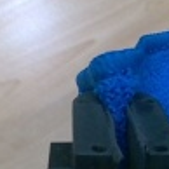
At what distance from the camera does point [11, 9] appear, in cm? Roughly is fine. 32 cm
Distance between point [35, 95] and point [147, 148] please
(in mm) 185 mm
